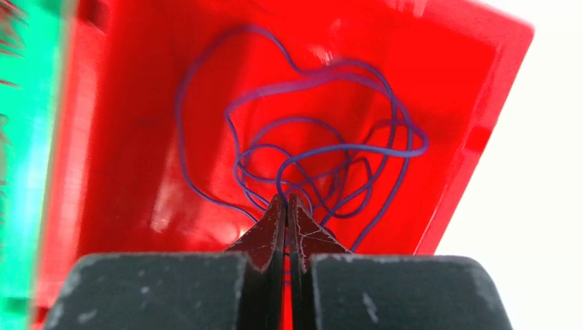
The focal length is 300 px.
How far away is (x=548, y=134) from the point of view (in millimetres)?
176

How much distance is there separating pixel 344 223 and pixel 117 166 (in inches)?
5.08

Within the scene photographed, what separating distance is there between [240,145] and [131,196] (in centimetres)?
6.6

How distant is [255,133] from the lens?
16.0 cm

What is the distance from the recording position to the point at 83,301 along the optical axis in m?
0.03

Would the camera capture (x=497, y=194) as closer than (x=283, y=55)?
No

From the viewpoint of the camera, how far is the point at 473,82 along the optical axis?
0.16 meters

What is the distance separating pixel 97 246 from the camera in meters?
0.16

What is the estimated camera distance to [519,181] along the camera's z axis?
0.598ft

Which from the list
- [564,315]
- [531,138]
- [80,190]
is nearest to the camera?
[80,190]

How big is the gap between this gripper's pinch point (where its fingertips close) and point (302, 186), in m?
0.02

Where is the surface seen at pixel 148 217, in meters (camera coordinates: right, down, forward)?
(-0.081, 0.029, 0.168)

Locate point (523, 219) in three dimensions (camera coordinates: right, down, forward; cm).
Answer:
(15.0, 3.5, 19.0)

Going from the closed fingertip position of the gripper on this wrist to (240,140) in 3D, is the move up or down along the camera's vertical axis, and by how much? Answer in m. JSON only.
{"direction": "up", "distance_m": 0.030}

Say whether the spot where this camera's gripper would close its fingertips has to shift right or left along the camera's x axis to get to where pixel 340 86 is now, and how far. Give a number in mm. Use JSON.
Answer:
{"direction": "right", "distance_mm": 28}

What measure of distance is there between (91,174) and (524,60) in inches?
9.31

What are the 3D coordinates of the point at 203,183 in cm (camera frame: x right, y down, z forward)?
(-4.8, 1.0, 16.5)

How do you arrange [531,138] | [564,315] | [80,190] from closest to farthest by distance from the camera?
[80,190]
[531,138]
[564,315]

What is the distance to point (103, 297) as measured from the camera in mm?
32

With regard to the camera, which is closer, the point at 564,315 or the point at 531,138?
the point at 531,138

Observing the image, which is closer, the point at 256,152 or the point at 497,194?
the point at 256,152

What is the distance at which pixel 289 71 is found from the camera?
0.15 m

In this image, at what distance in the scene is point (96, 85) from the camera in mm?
135

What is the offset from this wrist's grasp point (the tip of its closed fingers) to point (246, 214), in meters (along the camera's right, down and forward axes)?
(-0.023, 0.011, 0.021)

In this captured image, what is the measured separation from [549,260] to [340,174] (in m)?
0.16

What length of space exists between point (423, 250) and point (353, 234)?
0.153ft

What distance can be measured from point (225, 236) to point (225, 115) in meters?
0.07
